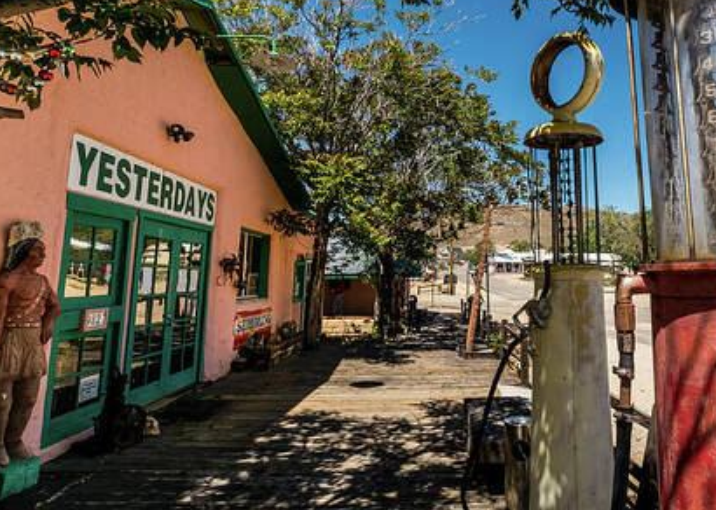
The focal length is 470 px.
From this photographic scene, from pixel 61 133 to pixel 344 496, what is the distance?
4746 mm

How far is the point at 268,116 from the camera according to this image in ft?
32.0

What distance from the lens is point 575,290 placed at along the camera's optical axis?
2.31 m

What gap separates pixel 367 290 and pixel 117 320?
18.2m

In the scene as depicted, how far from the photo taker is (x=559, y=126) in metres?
2.41

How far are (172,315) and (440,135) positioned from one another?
28.8ft

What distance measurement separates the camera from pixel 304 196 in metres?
12.7

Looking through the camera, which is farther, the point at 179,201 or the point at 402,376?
the point at 402,376

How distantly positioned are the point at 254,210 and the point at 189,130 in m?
3.08

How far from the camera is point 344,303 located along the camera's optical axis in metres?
24.7

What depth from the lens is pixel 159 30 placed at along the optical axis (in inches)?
133

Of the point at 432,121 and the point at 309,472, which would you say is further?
the point at 432,121

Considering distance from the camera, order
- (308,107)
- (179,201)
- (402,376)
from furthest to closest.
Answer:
(308,107)
(402,376)
(179,201)

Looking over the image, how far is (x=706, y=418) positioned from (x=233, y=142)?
30.9 ft

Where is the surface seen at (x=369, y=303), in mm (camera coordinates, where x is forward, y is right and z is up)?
(24688, 696, -2409)

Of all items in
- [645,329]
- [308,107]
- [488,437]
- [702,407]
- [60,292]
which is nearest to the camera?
[702,407]

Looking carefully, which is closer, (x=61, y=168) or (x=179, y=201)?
(x=61, y=168)

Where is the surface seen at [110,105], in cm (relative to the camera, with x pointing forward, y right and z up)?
(612, -300, 186)

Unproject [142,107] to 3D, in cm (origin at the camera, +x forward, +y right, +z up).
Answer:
(672, -290, 204)

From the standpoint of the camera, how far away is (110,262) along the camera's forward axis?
6.64 metres

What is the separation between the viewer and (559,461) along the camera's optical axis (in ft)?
7.38

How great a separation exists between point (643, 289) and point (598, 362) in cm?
87

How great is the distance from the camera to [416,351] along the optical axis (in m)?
13.6
